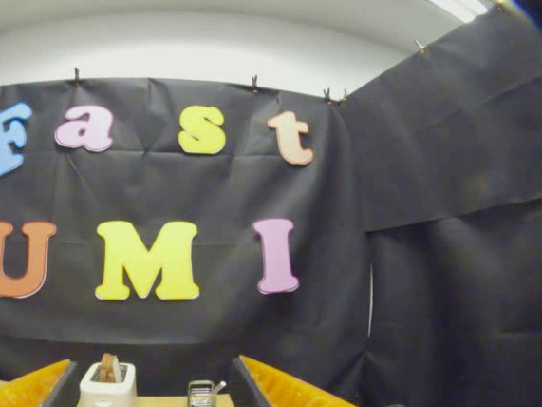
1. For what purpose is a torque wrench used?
A torque wrench is used to tighten a fastener to a specified torque.
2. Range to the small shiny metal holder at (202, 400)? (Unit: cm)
62.4 centimeters.
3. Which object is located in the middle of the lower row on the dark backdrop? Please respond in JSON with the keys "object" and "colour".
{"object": "letter M", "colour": "yellow"}
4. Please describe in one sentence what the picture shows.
The picture shows colourful letters spelling "Fast UMI" on a black fabric backdrop, with two orange gripper fingers, a white container-like object and a small shiny metal item along the bottom edge.
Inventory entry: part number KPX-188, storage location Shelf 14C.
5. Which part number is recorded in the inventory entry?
KPX-188
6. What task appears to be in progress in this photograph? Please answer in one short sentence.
A gripper appears to be positioned near small items at the bottom of the view, but the exact task is not clear.
